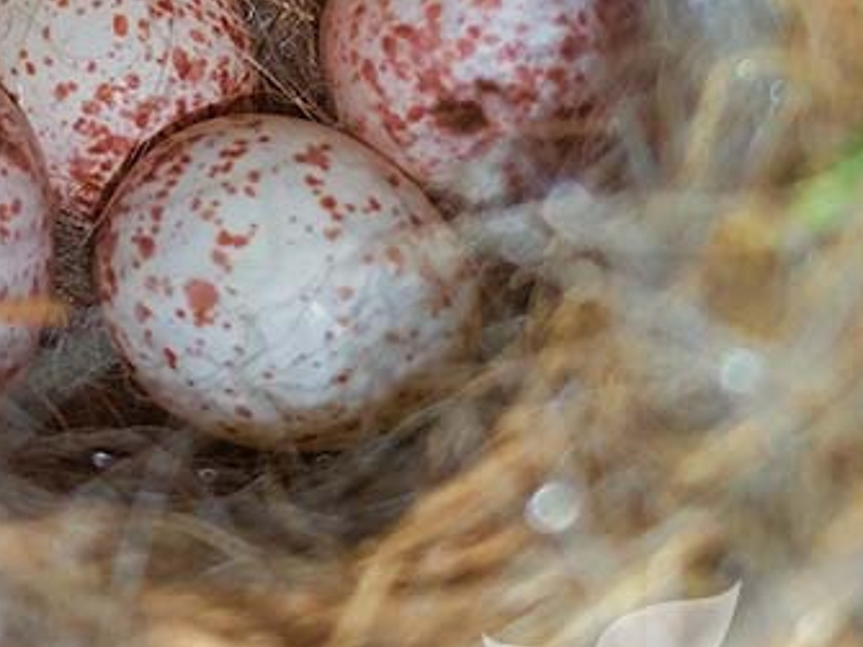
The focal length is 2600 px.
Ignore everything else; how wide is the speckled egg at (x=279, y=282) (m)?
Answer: about 0.013m
